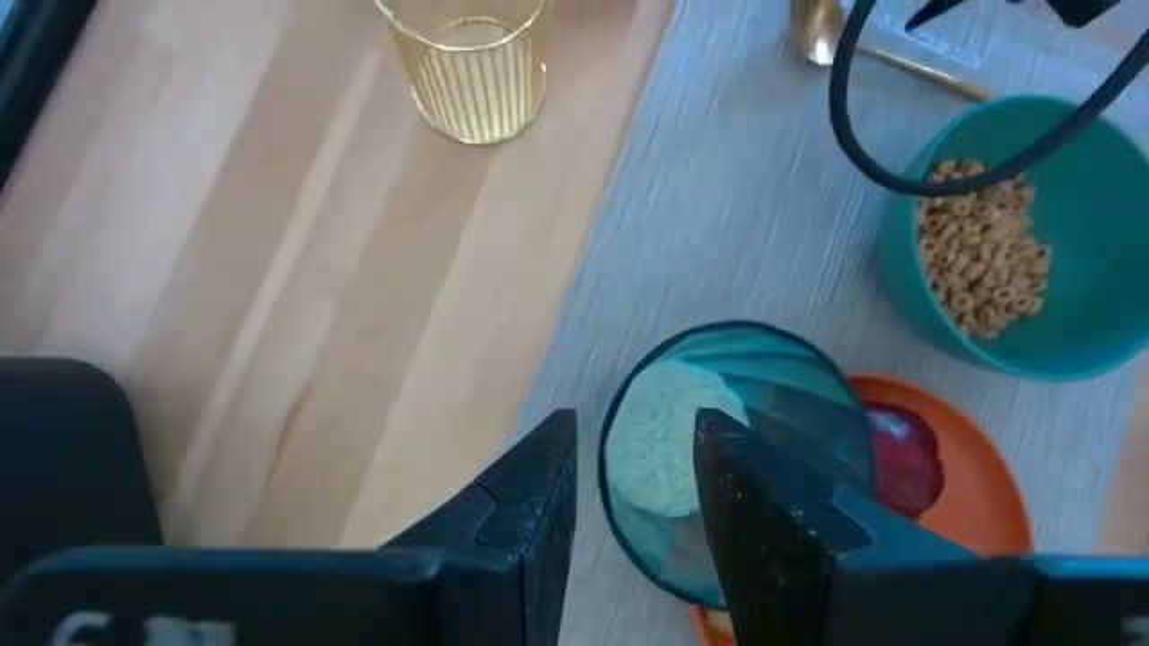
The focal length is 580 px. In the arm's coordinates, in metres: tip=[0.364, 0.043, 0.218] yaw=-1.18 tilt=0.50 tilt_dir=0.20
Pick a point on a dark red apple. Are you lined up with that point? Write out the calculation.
Dark red apple: pixel (911, 476)
Spot straight below the gripper: (559, 417)
Error right in the image ≈ 0.168 m
Error up in the image ≈ -0.030 m
Image right, in the arm's axes = (cos(yaw), sin(yaw)) = (cos(-1.18), sin(-1.18)) = (0.381, -0.925)
Image up, in the arm's axes = (-sin(yaw), cos(yaw)) = (0.925, 0.381)
Move = error right × image right + error up × image up = 0.168 × (0.381, -0.925) + (-0.030) × (0.925, 0.381) = (0.036, -0.167) m
Goal = tip + move = (0.364, 0.043) + (0.036, -0.167) = (0.400, -0.124) m
Length of the move = √(0.036² + (-0.167)²) = 0.171 m
Lined up (within 0.02 m)? 0.171 ≥ 0.02, so no
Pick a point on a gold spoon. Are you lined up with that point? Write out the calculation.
Gold spoon: pixel (812, 42)
Spot straight below the gripper: (559, 417)
Error right in the image ≈ 0.157 m
Error up in the image ≈ 0.229 m
Image right, in the arm's axes = (cos(yaw), sin(yaw)) = (cos(-1.18), sin(-1.18)) = (0.381, -0.925)
Image up, in the arm's axes = (-sin(yaw), cos(yaw)) = (0.925, 0.381)
Move = error right × image right + error up × image up = 0.157 × (0.381, -0.925) + 0.229 × (0.925, 0.381) = (0.272, -0.058) m
Goal = tip + move = (0.364, 0.043) + (0.272, -0.058) = (0.636, -0.015) m
Length of the move = √(0.272² + (-0.058)²) = 0.278 m
Lined up (within 0.02 m)? 0.278 ≥ 0.02, so no
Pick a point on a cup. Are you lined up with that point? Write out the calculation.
Cup: pixel (469, 97)
Spot straight below the gripper: (559, 417)
Error right in the image ≈ -0.048 m
Error up in the image ≈ 0.161 m
Image right, in the arm's axes = (cos(yaw), sin(yaw)) = (cos(-1.18), sin(-1.18)) = (0.381, -0.925)
Image up, in the arm's axes = (-sin(yaw), cos(yaw)) = (0.925, 0.381)
Move = error right × image right + error up × image up = -0.048 × (0.381, -0.925) + 0.161 × (0.925, 0.381) = (0.131, 0.106) m
Goal = tip + move = (0.364, 0.043) + (0.131, 0.106) = (0.495, 0.149) m
Length of the move = √(0.131² + 0.106²) = 0.169 m
Lined up (within 0.02 m)? 0.169 ≥ 0.02, so no
